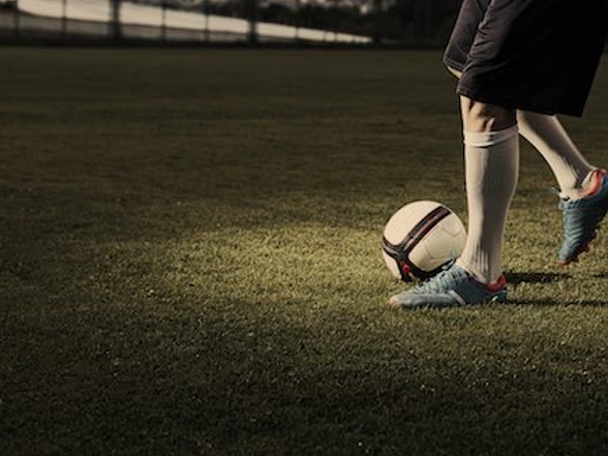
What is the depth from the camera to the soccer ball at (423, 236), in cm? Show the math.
Edges: (381, 239), (466, 239)
Actual size parallel to the image plane ~ 24.8 cm
Size in the image = 466 - 381 = 85 px
Focal length ~ 1290 px
Distance = focal length * actual size / size in the image = 1290 * 24.8 / 85 = 376.4 cm
